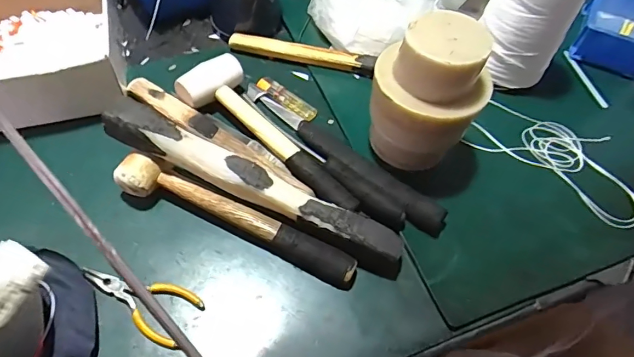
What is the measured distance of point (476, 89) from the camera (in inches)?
16.90

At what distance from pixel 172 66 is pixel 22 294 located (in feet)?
1.326

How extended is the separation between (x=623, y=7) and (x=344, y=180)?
1.907 ft

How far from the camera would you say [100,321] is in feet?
1.253

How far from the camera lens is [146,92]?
525mm

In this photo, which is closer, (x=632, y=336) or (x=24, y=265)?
(x=24, y=265)

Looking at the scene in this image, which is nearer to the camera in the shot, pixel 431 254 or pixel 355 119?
pixel 431 254

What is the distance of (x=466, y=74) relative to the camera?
410 mm

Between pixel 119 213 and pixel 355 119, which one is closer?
pixel 119 213

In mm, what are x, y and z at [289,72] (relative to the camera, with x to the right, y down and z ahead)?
(-38, -144, 589)

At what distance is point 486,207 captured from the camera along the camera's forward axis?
50.2 cm

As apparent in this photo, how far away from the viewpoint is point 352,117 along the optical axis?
1.815 ft

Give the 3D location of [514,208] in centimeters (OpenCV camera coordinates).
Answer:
(22.0, 3.3, 50.6)

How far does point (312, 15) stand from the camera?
64.5cm

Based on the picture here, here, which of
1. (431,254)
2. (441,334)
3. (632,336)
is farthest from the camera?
(632,336)

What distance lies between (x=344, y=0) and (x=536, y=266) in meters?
0.389

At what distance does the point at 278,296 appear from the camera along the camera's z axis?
41.3 centimetres

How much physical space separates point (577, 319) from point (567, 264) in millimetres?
348

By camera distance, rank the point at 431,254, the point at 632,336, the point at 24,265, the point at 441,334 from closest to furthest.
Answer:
the point at 24,265
the point at 441,334
the point at 431,254
the point at 632,336

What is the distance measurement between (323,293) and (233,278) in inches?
3.52

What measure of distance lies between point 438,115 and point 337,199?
0.419ft

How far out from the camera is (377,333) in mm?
408

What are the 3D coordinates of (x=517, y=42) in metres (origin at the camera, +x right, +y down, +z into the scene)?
(0.239, -0.164, 0.547)
